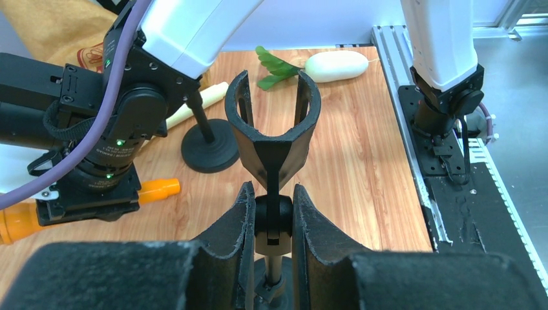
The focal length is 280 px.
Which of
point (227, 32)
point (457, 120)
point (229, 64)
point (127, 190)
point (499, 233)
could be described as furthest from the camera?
point (229, 64)

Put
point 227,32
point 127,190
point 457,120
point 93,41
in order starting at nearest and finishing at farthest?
point 227,32 → point 127,190 → point 93,41 → point 457,120

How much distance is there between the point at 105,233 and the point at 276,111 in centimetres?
34.8

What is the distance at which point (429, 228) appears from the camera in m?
0.40

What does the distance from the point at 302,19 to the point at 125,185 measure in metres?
0.54

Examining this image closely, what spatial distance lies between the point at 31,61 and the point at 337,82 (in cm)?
48.0

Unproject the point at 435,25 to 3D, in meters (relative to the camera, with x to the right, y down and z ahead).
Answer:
(0.163, -0.137, 0.287)

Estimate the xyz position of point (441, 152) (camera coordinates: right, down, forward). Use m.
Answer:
(0.261, -0.008, 0.448)

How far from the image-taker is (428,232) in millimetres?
399

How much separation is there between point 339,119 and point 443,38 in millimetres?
236

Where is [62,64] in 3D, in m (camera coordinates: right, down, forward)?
(-0.327, -0.141, 0.416)

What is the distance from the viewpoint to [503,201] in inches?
16.06

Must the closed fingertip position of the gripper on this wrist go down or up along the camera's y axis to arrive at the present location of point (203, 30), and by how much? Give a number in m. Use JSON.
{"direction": "up", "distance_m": 0.107}

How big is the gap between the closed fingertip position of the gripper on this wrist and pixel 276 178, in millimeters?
31

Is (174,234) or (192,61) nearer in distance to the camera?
(192,61)

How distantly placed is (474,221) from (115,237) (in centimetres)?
52.5

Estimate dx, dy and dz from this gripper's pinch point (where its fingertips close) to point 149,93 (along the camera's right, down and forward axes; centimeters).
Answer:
(-9.3, -6.5, 5.4)

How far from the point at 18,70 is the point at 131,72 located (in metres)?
0.08

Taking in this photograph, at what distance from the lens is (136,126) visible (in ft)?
0.74

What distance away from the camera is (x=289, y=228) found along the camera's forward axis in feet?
0.42

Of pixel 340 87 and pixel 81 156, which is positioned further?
pixel 340 87

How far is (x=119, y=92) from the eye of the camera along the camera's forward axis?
0.21 metres

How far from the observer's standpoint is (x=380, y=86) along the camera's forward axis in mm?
560

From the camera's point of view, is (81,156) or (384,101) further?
(384,101)

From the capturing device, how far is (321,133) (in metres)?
0.50

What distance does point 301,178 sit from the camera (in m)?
0.45

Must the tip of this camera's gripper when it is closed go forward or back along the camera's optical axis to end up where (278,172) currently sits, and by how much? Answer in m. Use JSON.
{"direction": "back", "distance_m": 0.032}
